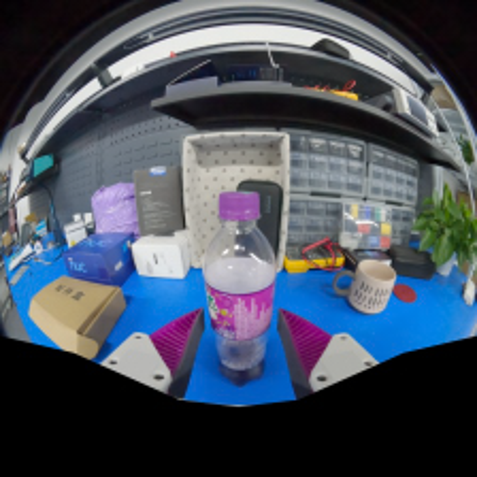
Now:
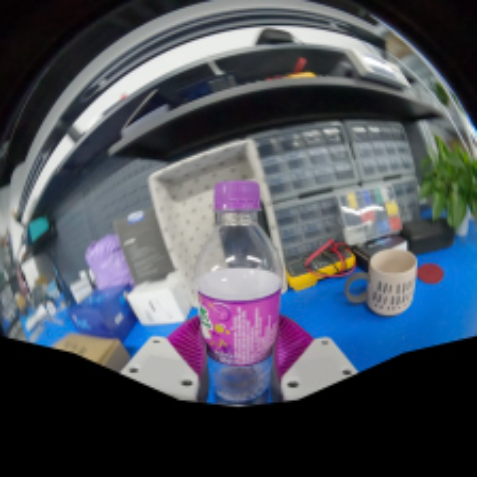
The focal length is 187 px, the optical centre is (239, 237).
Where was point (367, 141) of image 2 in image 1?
[382, 166]
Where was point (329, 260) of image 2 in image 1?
[322, 255]
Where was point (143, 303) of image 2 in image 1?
[147, 254]
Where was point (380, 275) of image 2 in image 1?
[364, 277]
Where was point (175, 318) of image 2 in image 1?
[175, 274]
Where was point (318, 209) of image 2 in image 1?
[323, 209]
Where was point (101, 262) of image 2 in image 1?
[107, 208]
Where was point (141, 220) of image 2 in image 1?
[162, 175]
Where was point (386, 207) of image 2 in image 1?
[381, 226]
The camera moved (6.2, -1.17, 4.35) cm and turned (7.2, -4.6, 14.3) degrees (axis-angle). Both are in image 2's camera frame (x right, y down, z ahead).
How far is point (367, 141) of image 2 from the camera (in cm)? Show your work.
Same point in image 1: (382, 166)
Lens distortion: too large to triangulate
Depth ≈ 37.8 cm
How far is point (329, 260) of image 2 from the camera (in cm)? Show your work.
Same point in image 1: (322, 255)
Lens distortion: too large to triangulate
Depth ≈ 40.0 cm
